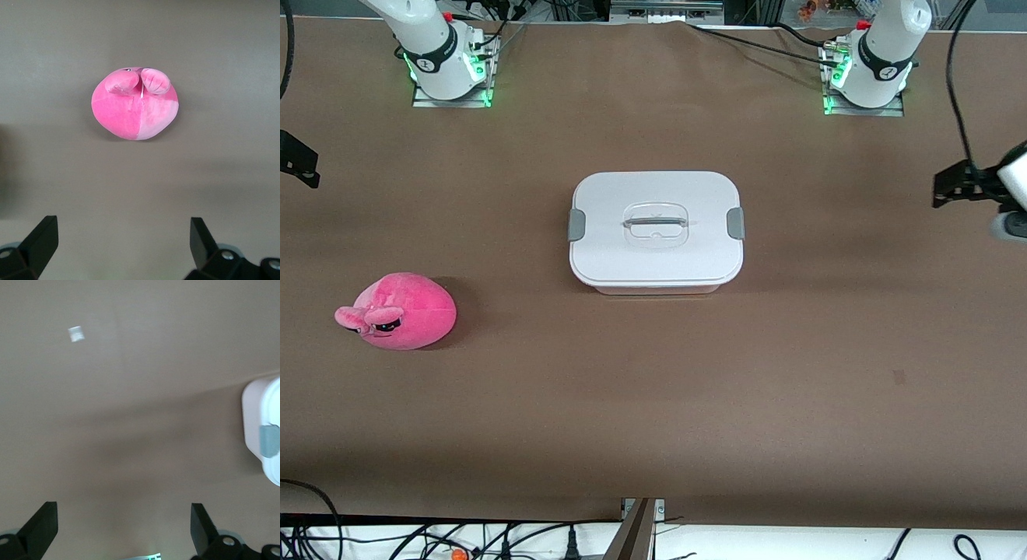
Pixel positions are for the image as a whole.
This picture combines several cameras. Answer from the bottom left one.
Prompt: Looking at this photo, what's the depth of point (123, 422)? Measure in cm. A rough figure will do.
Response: 56 cm

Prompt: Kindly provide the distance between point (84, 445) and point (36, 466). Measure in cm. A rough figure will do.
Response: 14 cm

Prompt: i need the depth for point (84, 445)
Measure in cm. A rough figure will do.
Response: 57 cm

